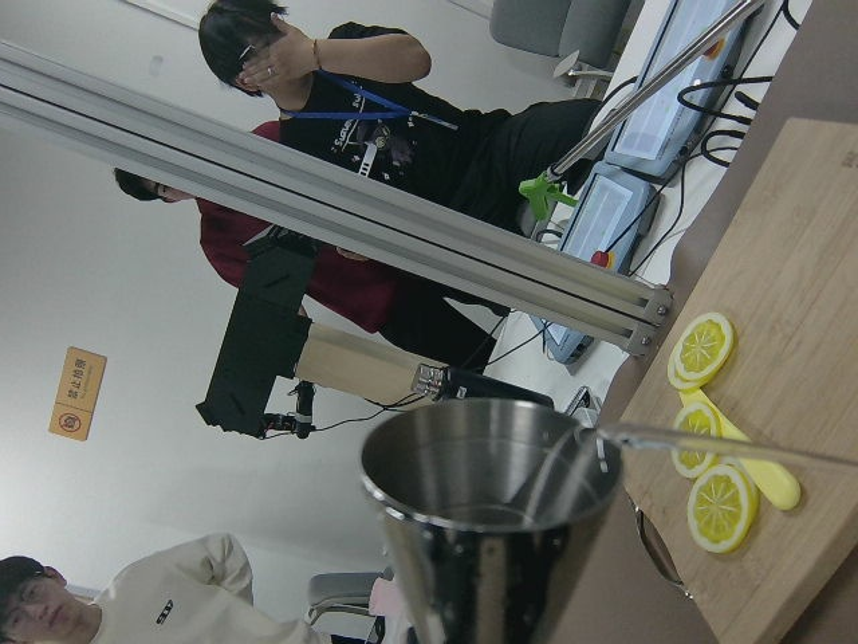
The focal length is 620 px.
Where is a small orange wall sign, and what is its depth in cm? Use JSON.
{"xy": [78, 388], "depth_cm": 251.2}
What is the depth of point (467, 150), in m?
1.538
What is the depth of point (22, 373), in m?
2.467
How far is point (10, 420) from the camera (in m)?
2.502
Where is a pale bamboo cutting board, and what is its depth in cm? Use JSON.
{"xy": [782, 271], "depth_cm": 44.9}
